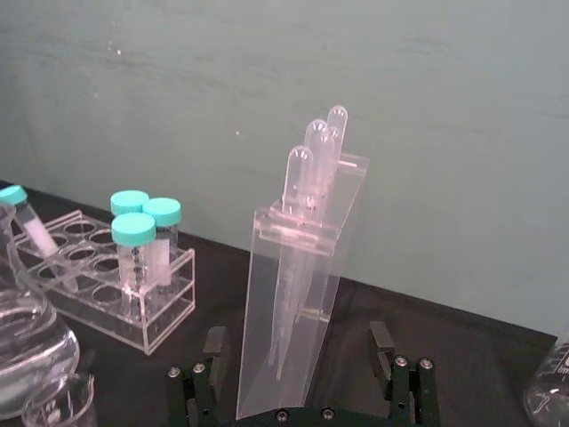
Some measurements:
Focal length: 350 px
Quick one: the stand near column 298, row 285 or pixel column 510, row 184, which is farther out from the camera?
pixel column 510, row 184
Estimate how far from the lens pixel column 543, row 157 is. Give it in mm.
653 mm
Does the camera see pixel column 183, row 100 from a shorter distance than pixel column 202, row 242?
no
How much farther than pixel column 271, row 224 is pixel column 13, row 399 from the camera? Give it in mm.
63 mm
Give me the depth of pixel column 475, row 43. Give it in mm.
610 mm
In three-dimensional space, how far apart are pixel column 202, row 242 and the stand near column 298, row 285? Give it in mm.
326 mm
